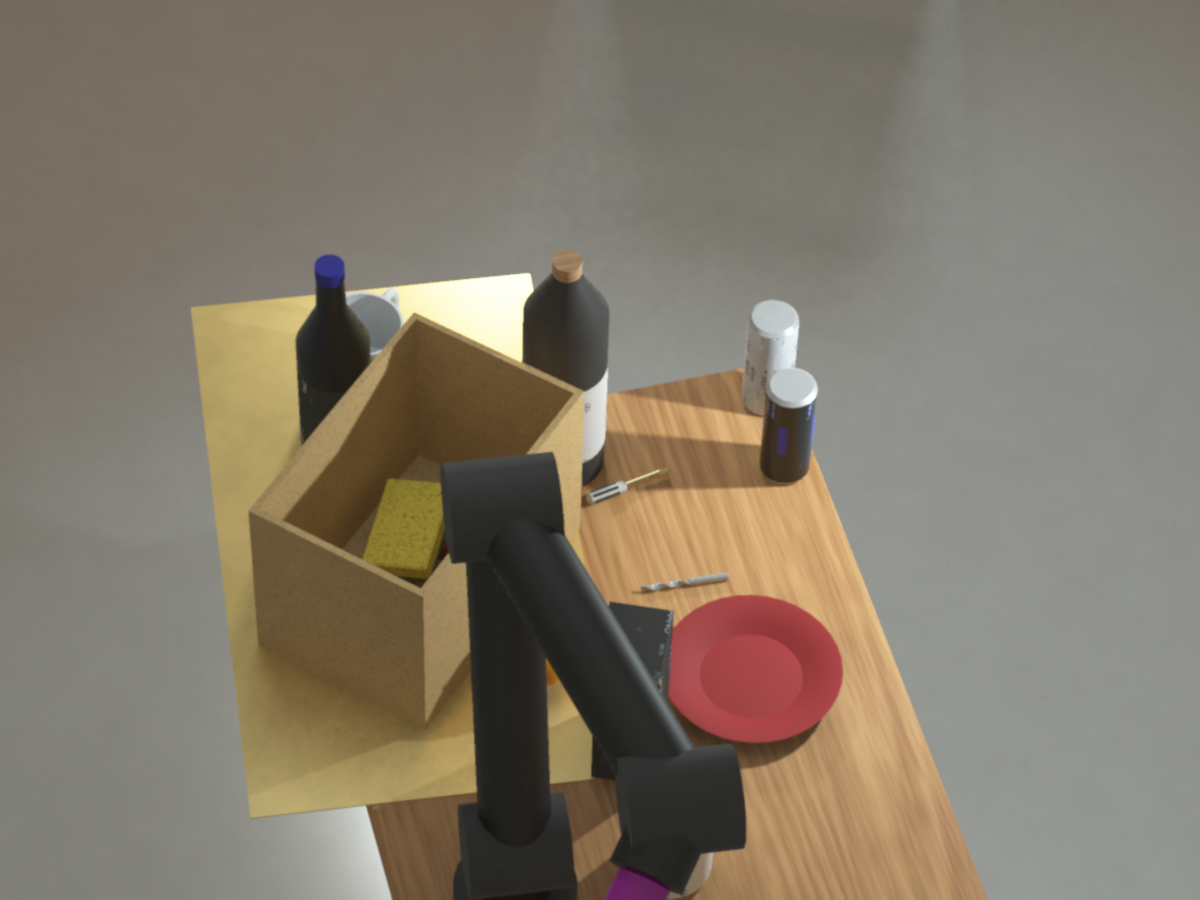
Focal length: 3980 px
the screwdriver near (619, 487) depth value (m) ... 4.15
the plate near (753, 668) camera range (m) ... 4.02
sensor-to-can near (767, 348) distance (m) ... 4.14
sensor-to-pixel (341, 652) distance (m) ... 3.94
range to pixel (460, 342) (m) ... 4.00
